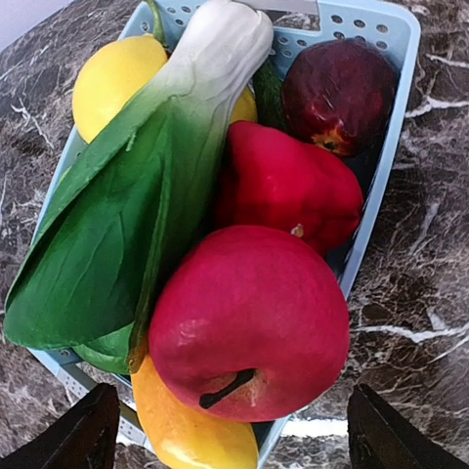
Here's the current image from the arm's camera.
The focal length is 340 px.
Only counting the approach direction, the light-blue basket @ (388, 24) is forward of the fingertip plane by 13.4 cm.
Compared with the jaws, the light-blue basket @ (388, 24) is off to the right.
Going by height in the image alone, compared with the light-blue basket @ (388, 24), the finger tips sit lower.
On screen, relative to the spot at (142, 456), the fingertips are higher.
